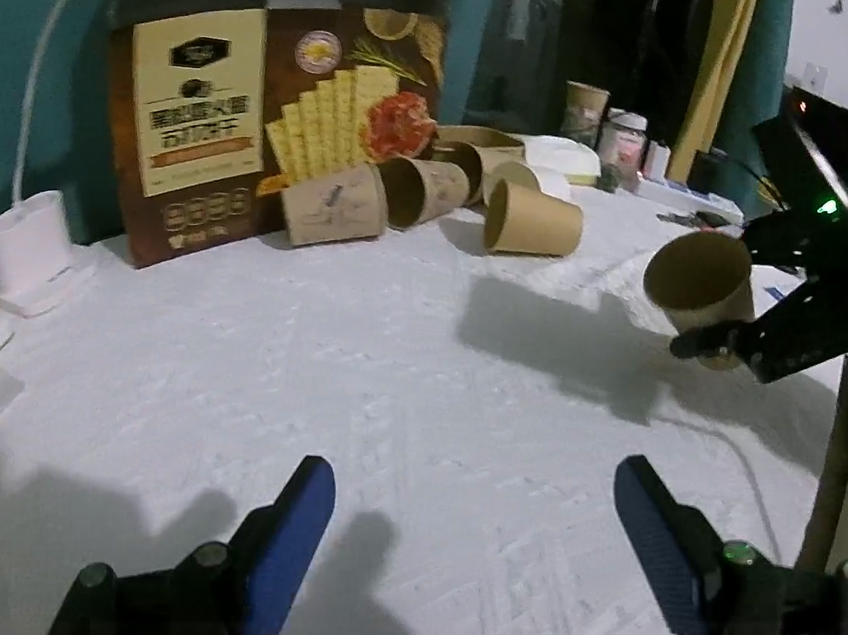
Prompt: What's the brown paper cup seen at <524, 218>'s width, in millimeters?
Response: 57 mm.

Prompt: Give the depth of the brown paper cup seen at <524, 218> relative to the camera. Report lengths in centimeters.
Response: 38.0 cm.

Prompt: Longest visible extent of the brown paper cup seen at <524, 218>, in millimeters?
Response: 90 mm.

